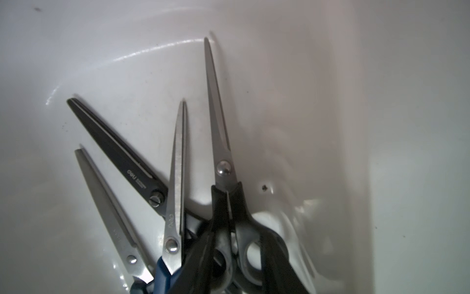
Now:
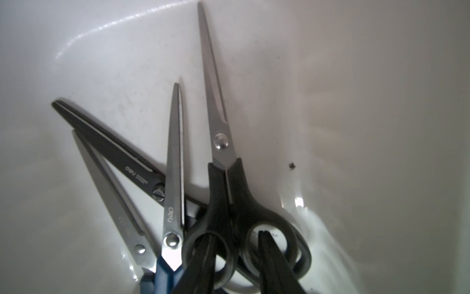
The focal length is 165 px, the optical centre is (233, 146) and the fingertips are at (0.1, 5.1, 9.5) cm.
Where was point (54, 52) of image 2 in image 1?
[50, 88]
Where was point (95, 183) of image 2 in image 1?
[92, 194]
